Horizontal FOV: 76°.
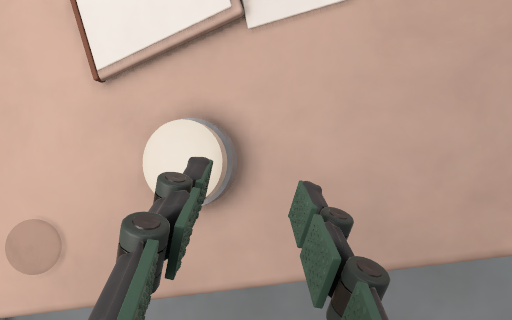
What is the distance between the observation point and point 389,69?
0.373m

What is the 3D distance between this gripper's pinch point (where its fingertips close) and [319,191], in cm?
3.9

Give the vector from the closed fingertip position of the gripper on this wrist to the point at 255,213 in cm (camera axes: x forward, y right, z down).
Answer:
(23.3, 0.1, 4.2)

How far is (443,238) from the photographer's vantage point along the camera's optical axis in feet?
1.172

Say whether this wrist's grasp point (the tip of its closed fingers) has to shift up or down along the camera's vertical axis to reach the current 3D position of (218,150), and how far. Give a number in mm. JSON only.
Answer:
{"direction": "up", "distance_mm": 34}

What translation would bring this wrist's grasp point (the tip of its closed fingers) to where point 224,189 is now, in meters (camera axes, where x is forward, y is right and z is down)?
(0.223, -0.036, 0.012)

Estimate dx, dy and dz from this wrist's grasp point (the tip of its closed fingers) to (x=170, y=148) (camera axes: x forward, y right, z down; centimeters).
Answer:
(20.5, -9.6, -3.7)

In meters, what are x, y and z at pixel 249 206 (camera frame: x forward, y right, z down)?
(0.405, -0.008, 0.058)

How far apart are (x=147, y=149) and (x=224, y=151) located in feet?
0.300

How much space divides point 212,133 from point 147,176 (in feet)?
0.307

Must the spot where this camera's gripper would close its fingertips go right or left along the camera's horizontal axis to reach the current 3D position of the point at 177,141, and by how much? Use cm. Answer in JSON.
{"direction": "left", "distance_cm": 8.8}

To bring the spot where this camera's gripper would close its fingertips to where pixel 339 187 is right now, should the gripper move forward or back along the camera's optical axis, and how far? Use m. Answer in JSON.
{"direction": "forward", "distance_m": 0.212}

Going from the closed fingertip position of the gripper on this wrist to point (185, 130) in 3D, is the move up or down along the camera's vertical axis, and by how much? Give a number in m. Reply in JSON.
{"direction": "up", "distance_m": 0.057}

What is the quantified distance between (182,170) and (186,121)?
5.7 cm

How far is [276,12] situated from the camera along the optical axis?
0.399m

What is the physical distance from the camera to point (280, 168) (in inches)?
15.67

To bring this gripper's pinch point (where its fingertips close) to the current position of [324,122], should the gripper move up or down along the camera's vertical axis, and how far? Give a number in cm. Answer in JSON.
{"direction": "up", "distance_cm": 6.8}

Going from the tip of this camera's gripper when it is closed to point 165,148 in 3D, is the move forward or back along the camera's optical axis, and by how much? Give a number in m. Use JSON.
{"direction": "forward", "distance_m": 0.207}

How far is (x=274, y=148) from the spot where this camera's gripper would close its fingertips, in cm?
23.4

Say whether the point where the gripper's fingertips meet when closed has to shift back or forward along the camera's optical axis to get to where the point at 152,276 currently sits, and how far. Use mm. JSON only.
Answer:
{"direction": "back", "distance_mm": 72}
